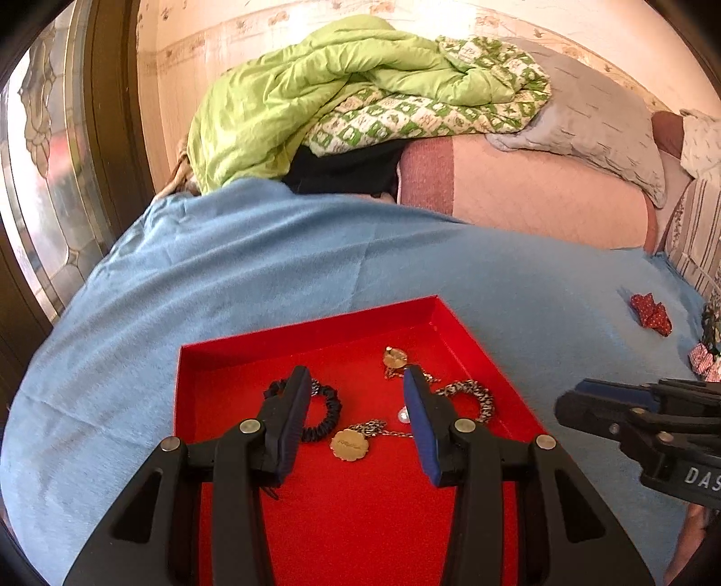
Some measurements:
**Question:** Estimate the camera's range to the spot at pixel [361, 245]. I need it in metres.
**Answer:** 0.379

**Question:** I'm trying to tell which is farther from the camera, the spot at pixel [589, 226] or the spot at pixel [276, 374].
**Answer:** spot at pixel [589, 226]

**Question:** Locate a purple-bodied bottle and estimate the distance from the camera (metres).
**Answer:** purple-bodied bottle not visible

**Question:** Find a black fabric scrunchie. Give the pixel, then the depth in metres.
**Answer:** [326, 412], 0.192 metres

**Question:** Distance of the blue blanket at [225, 251] relative to the spot at pixel [132, 240] (metres)?
**Answer:** 0.275

